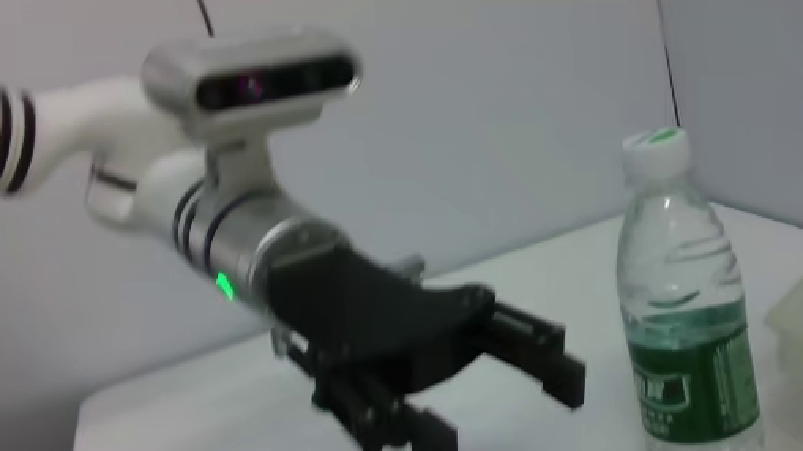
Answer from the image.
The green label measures 56 millimetres across.
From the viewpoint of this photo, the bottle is 446 millimetres away.
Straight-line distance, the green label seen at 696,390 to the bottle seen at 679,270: 60 millimetres.
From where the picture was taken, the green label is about 460 millimetres away.
